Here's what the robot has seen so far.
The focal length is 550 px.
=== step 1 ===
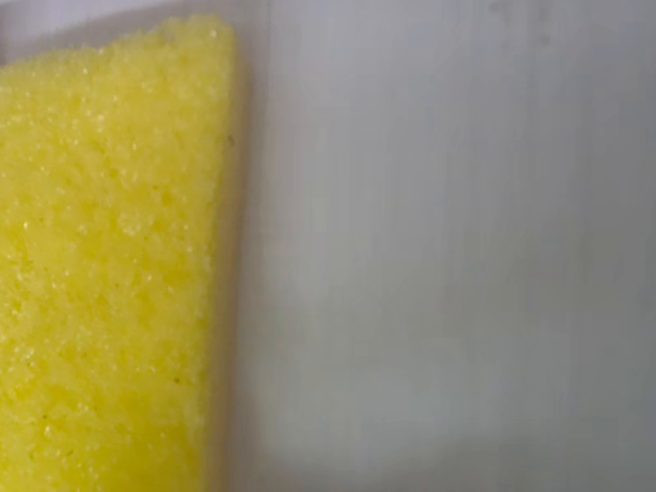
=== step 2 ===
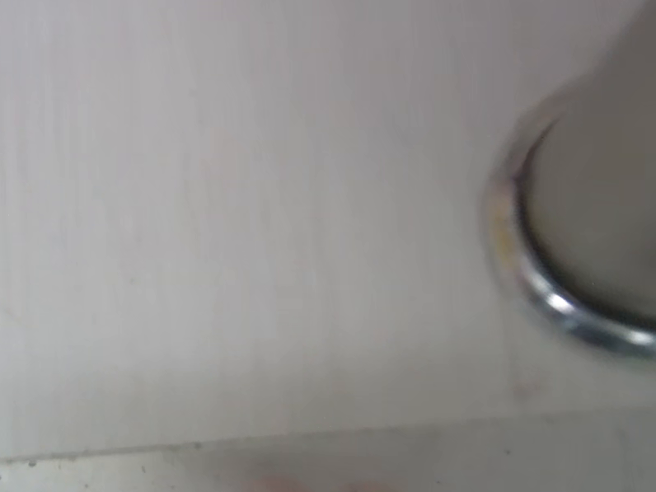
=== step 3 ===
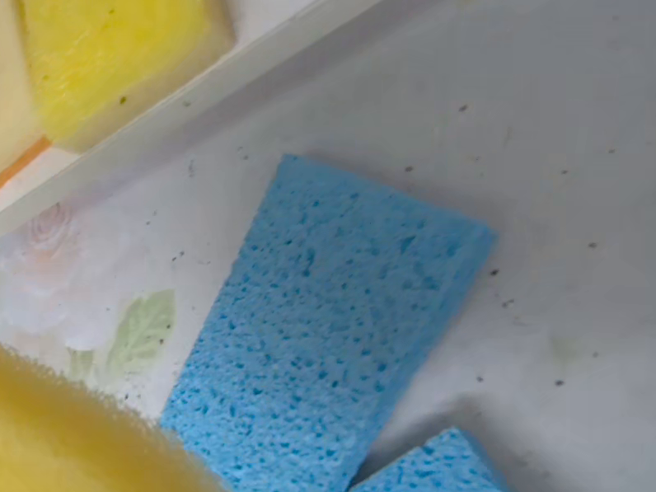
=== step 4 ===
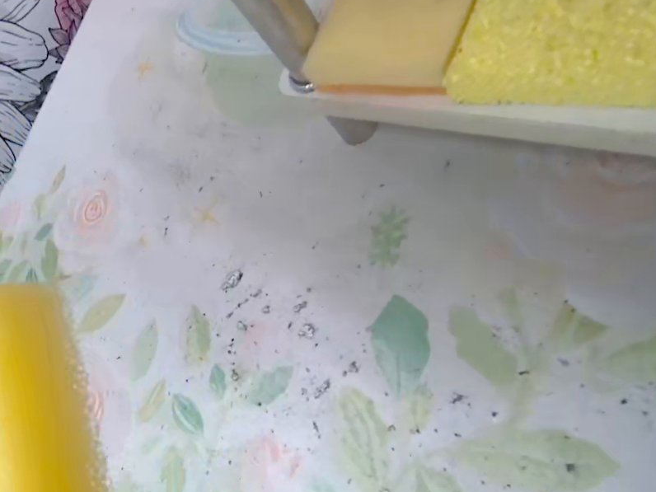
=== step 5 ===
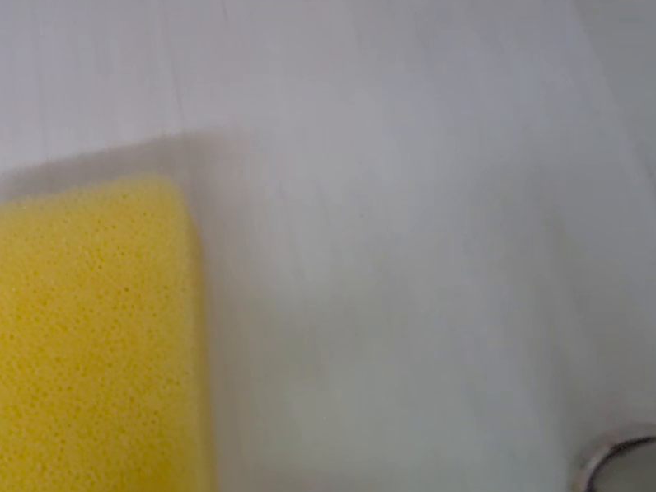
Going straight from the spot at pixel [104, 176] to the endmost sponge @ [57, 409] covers 7 centimeters.
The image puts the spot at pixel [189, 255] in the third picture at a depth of 25 centimeters.
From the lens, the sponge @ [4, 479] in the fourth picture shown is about 9 centimeters away.
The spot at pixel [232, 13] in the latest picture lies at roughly 18 centimeters from the camera.
